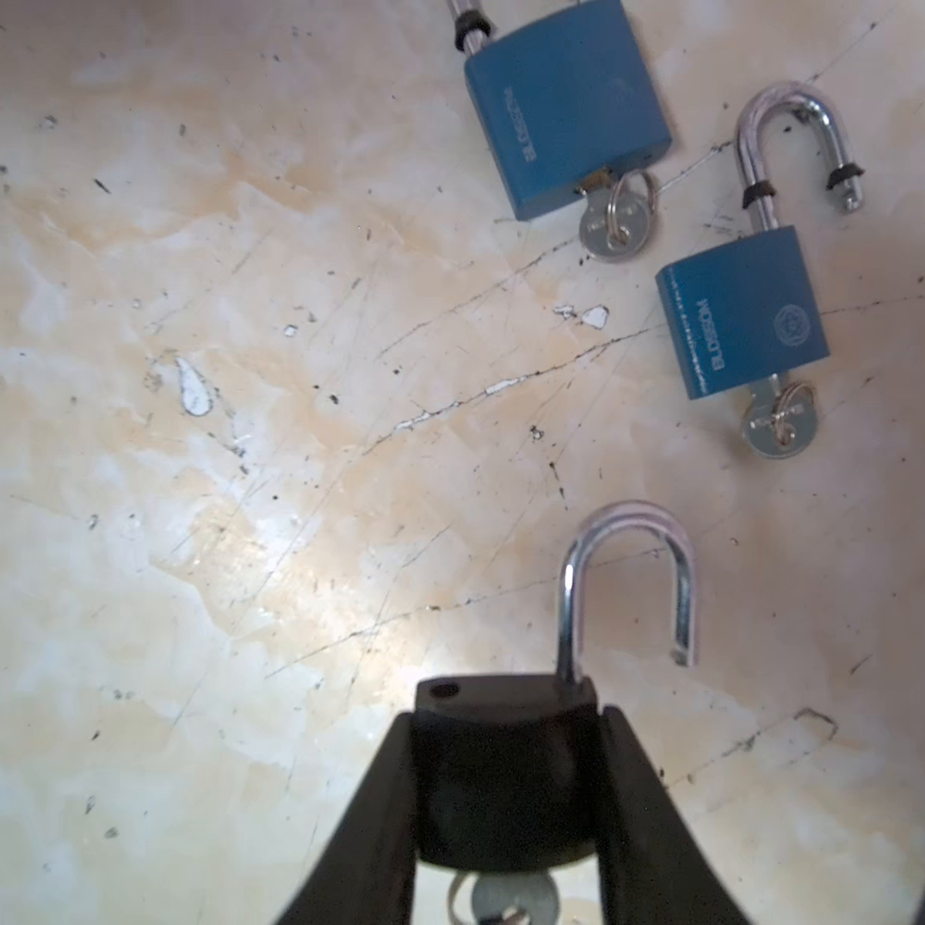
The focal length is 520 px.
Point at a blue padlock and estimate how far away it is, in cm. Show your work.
Pixel: (564, 98)
Edge pixels: (478, 113), (640, 54)
Apparent size = sqrt((640 - 478)^2 + (113 - 54)^2) = 172 px
Actual size: about 4.4 cm
Depth = focal length * actual size / apparent size = 520 * 4.4 / 172 = 13.3 cm
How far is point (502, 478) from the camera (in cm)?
15.0
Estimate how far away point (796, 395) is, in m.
0.141
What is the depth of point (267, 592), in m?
0.151
